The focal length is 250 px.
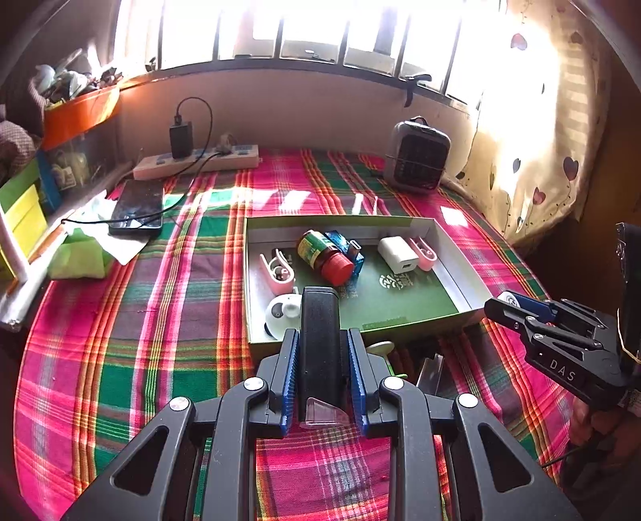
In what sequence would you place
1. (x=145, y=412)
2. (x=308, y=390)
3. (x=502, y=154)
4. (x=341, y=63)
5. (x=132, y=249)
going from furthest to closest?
(x=502, y=154) → (x=341, y=63) → (x=132, y=249) → (x=145, y=412) → (x=308, y=390)

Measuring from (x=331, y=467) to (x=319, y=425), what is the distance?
0.273 ft

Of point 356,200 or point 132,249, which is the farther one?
point 356,200

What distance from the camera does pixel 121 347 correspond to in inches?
6.16

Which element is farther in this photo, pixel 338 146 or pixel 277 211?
pixel 338 146

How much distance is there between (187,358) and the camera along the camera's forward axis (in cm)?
16.7

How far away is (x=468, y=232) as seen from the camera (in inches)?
14.62

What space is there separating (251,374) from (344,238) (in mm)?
163

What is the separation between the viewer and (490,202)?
52.9 centimetres

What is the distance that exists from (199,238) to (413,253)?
0.245 metres

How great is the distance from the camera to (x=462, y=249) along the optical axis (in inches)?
13.01

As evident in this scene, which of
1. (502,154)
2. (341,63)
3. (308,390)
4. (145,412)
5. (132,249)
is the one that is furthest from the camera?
(502,154)

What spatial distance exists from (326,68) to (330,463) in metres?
0.629

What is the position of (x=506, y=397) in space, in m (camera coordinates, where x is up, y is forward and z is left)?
(-0.123, 0.167, -0.184)

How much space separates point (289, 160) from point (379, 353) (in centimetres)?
42.6

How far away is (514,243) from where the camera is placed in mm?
506

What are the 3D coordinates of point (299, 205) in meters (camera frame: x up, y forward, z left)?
(0.094, 0.338, 0.029)

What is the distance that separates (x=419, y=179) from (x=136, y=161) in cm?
65.3

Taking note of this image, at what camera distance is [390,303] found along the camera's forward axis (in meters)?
0.234

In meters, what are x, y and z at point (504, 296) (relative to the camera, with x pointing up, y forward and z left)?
(-0.020, 0.168, -0.158)

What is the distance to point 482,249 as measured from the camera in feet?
1.120

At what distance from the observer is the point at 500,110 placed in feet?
1.320

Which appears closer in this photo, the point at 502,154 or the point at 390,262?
the point at 390,262
